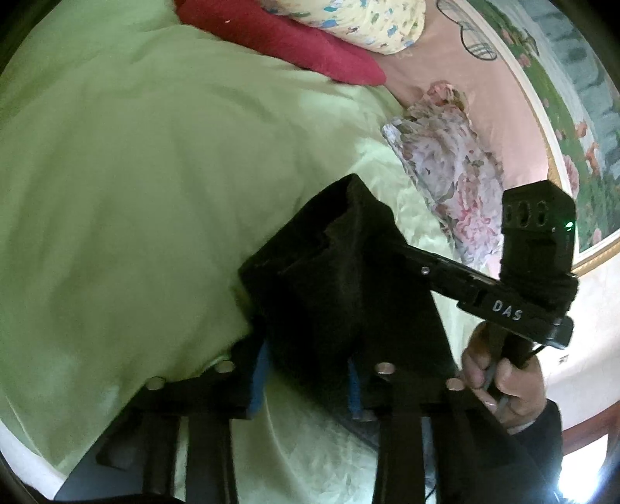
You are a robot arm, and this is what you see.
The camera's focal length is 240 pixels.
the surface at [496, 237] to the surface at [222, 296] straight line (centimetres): 63.0
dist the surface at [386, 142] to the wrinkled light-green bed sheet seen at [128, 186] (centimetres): 41.4
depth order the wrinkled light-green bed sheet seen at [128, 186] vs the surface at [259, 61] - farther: surface at [259, 61]
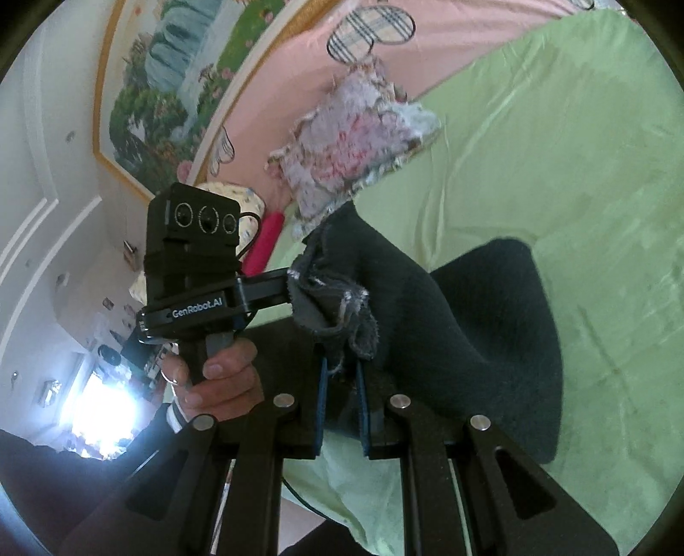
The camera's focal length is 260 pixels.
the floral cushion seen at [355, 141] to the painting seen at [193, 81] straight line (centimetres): 86.4
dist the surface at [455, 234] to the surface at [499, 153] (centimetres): 12.3
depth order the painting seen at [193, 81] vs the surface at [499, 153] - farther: painting seen at [193, 81]
